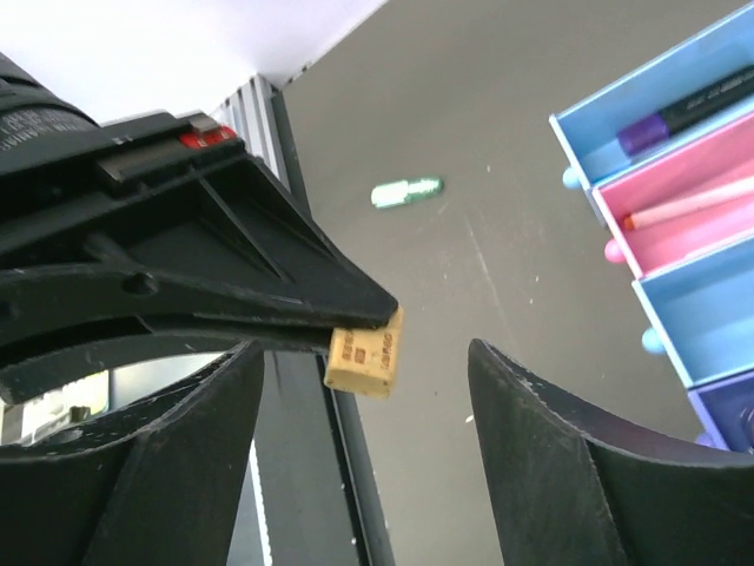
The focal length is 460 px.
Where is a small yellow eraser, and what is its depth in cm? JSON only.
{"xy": [362, 362], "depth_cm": 14.7}
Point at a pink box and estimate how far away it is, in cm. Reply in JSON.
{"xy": [721, 158], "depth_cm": 33.6}
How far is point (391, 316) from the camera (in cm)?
15.9
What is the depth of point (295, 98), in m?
0.688
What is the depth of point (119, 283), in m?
0.126
